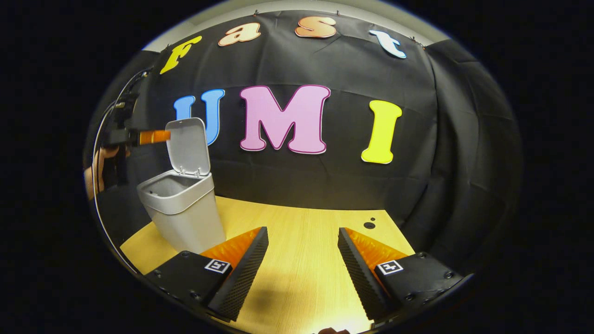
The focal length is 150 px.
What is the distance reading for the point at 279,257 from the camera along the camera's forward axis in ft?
1.340

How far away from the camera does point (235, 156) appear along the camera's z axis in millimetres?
600

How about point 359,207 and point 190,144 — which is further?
point 359,207

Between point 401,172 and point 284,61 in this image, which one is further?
point 401,172

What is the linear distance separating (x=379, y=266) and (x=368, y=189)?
0.634 metres

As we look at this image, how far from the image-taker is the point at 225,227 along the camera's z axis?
518 millimetres

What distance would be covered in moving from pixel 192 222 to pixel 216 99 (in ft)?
1.734

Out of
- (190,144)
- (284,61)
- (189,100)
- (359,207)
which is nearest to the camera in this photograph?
(190,144)

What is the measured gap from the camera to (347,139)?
53.5 centimetres

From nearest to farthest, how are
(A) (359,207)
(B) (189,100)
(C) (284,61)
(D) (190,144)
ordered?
(D) (190,144), (C) (284,61), (B) (189,100), (A) (359,207)

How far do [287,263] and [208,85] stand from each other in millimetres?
843

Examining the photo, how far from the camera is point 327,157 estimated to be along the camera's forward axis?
1.884 feet

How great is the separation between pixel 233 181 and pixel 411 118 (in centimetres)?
89.2

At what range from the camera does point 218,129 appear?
0.538 meters

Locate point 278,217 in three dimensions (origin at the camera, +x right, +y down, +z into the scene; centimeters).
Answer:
(-9.5, 23.6, 63.3)

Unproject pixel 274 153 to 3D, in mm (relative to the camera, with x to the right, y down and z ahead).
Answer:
(-98, -80, 582)

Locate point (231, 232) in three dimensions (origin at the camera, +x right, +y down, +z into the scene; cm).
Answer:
(-27.0, 27.3, 49.8)

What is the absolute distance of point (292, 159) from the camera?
1.936ft

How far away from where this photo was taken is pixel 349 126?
20.12 inches

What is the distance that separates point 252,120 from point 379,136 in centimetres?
50.6

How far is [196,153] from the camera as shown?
1.205 ft

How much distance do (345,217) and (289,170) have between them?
366mm
